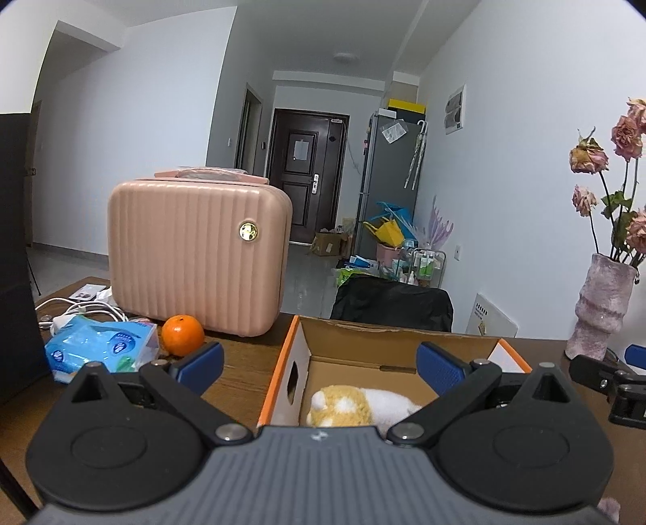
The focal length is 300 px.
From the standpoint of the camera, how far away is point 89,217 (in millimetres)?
2522

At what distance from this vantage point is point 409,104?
271.5 centimetres

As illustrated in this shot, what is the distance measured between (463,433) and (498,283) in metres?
1.44

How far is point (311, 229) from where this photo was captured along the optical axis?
15.434 feet

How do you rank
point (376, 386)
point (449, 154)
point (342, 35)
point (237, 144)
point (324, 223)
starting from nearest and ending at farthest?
point (376, 386)
point (449, 154)
point (342, 35)
point (237, 144)
point (324, 223)

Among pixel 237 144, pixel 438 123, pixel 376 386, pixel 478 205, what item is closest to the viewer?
pixel 376 386

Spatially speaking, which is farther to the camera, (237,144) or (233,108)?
(237,144)

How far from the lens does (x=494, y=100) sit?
128.6cm

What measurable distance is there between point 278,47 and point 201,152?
187.8cm

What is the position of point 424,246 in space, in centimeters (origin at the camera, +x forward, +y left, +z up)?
(229.9, -81.8, 19.2)

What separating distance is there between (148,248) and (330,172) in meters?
4.31

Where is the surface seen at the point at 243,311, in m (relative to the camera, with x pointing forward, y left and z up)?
(0.432, 0.115, -0.060)

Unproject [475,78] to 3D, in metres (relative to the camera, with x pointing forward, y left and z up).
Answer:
(1.487, -1.007, 1.248)

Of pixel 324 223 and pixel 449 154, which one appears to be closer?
pixel 449 154

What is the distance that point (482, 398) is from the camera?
7.5cm

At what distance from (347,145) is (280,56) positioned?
1.69 metres

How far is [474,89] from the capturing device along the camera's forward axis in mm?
1521

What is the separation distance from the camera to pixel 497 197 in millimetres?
1312

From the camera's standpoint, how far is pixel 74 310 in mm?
400

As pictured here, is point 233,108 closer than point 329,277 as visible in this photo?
Yes

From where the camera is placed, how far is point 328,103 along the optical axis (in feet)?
13.36

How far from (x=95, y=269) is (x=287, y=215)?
9.904ft

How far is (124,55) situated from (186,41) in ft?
2.54
